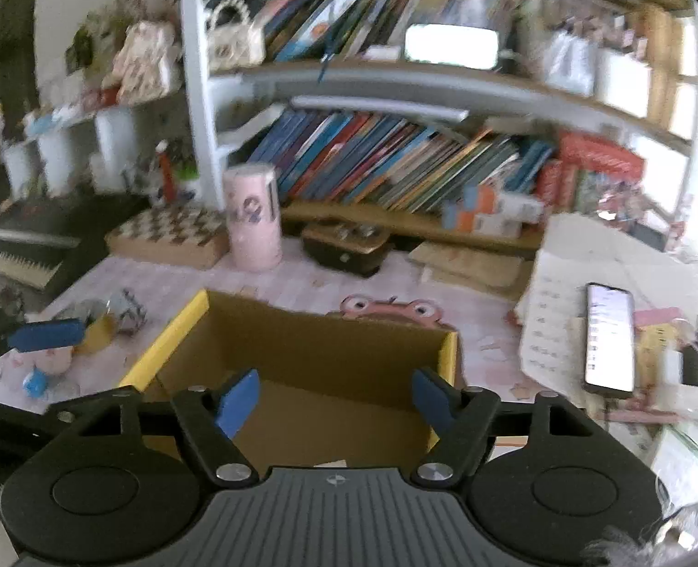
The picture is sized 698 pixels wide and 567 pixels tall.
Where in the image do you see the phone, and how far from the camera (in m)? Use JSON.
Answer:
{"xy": [610, 337], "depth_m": 0.342}

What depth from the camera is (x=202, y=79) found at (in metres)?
0.513

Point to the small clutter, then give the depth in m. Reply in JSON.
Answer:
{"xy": [94, 321], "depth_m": 0.389}

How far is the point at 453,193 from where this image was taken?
2.052ft

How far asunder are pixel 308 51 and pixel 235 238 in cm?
38.2

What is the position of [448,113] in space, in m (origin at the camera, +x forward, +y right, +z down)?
(0.536, 0.178, -0.300)

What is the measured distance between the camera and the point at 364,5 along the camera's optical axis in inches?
18.37

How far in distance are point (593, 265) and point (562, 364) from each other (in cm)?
16.6

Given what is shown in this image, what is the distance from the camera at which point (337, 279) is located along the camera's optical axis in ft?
1.790

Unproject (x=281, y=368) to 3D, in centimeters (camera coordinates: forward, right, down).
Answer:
(35.2, -7.1, 9.0)

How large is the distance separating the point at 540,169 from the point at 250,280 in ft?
1.861

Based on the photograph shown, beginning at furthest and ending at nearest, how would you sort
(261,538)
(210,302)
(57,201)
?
(57,201) > (210,302) > (261,538)

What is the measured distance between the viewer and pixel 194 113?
0.556 meters

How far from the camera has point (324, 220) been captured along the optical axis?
1.917 ft

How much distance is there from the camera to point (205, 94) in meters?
0.535

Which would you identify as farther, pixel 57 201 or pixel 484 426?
pixel 57 201

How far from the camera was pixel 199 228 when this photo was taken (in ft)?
1.964

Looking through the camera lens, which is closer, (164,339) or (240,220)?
(164,339)

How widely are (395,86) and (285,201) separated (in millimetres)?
334
